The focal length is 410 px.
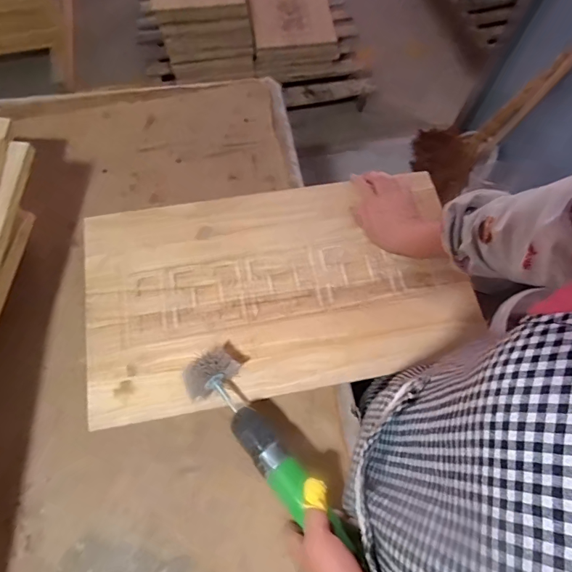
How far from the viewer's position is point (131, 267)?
609 mm

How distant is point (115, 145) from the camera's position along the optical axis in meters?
0.687

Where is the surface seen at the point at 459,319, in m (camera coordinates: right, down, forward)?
(0.258, 0.049, 0.602)

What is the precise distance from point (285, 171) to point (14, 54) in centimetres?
160.3

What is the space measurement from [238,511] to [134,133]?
24.05 inches

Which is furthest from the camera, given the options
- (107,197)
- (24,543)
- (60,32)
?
(60,32)

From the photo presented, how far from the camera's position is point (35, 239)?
2.102ft

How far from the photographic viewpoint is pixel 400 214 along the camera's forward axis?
62.4 centimetres

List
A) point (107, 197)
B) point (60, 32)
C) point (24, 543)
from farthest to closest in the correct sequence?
1. point (60, 32)
2. point (107, 197)
3. point (24, 543)

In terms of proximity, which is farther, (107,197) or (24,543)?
(107,197)

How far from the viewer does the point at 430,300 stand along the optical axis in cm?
61.6

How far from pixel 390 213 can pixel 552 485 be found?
488 millimetres

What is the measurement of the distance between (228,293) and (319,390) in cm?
19.4

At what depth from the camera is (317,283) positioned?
0.624m

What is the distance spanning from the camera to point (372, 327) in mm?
598

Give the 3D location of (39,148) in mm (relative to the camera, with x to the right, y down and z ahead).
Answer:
(-413, -231, 680)

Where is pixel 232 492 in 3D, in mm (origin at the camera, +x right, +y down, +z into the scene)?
(-69, 267, 524)

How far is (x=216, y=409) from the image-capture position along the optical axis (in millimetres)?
547

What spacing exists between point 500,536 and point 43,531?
54.2cm

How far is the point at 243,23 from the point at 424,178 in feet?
3.596

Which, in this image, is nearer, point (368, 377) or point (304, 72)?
point (368, 377)

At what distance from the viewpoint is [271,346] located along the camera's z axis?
585 mm
